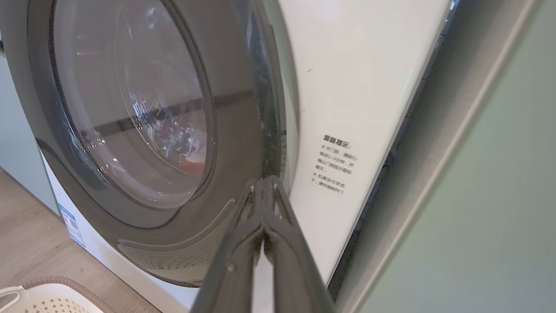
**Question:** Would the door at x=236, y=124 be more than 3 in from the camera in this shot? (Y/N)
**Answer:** Y

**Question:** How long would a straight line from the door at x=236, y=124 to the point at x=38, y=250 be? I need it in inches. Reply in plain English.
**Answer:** roughly 30.4 in

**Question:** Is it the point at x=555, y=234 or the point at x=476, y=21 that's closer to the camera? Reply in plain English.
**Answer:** Closer: the point at x=476, y=21

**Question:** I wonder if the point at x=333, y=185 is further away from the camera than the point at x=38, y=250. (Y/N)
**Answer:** N

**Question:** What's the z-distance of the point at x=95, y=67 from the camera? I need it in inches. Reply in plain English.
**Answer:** That's 13.5 in.

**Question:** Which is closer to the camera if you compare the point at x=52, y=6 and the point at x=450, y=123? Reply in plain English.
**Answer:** The point at x=450, y=123.

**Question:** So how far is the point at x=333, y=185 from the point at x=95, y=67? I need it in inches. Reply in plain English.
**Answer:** Close to 13.8 in.

